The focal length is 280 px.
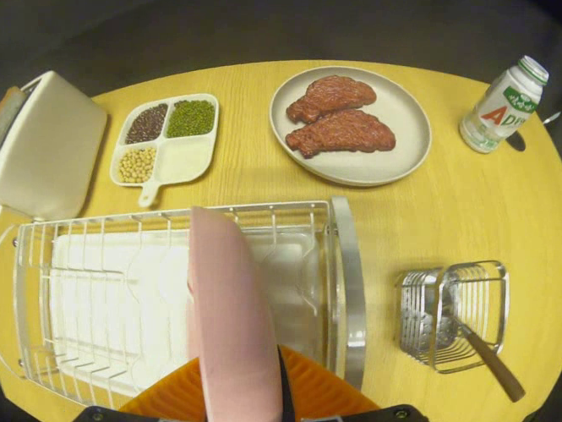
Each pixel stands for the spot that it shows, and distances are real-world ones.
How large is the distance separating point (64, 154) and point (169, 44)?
26.7cm

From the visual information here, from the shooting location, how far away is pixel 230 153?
342 millimetres

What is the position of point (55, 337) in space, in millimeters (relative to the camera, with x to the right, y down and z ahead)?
(-317, 197, 254)

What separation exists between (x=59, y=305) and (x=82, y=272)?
0.244ft

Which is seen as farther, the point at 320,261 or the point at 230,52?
the point at 230,52

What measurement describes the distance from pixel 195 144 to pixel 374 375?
37.3 cm

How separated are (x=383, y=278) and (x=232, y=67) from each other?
429 mm

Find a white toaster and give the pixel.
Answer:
(42, 150)

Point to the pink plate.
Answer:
[231,330]

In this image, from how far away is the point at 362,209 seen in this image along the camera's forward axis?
0.303 metres

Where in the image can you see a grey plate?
(401,134)

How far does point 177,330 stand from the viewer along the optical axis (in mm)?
257

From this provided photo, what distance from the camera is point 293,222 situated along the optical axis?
29.8cm

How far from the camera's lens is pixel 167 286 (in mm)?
274

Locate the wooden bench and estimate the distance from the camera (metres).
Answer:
(461,205), 0.294 metres

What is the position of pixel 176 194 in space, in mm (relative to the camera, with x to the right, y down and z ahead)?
(-128, -25, 324)

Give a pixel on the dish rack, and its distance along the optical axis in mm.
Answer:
(106, 297), 272 mm

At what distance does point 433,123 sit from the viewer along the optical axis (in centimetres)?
34.3

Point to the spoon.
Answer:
(482, 348)

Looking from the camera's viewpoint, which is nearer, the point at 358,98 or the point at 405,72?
the point at 358,98

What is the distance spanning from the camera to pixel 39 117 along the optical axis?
0.224 meters

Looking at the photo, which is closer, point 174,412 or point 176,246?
point 174,412

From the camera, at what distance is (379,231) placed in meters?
0.291
